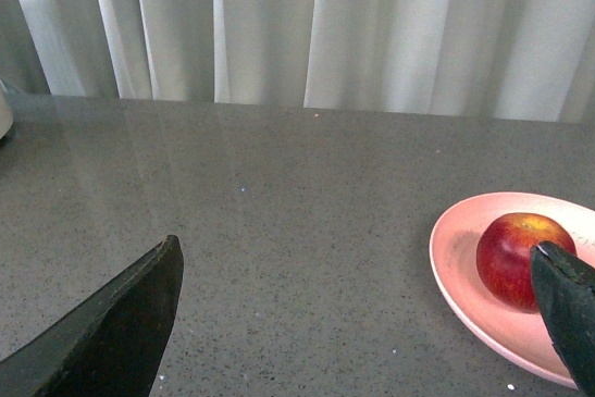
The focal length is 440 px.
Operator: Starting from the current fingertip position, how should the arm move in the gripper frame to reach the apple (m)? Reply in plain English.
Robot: 0.158m to the right, 0.171m down and 0.191m forward, gripper frame.
